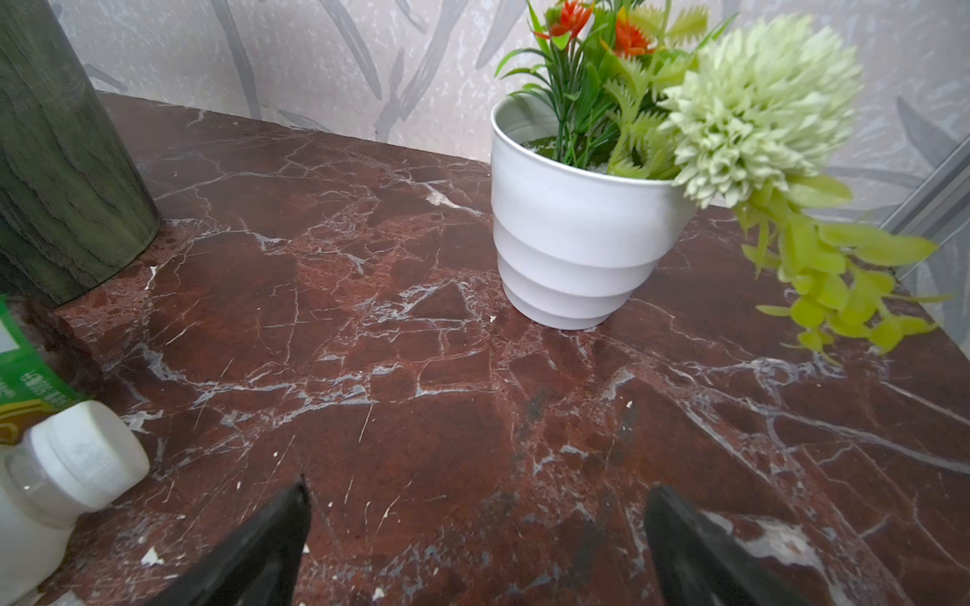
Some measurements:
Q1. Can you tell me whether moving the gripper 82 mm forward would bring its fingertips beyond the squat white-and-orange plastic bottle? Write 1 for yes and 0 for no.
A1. 1

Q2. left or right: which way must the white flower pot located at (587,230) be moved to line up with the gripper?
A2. Left.

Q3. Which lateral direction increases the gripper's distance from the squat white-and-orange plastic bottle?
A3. Right.

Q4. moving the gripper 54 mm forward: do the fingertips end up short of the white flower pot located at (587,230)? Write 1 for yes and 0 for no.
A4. 1

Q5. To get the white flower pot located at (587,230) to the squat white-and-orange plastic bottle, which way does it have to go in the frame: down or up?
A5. Down.

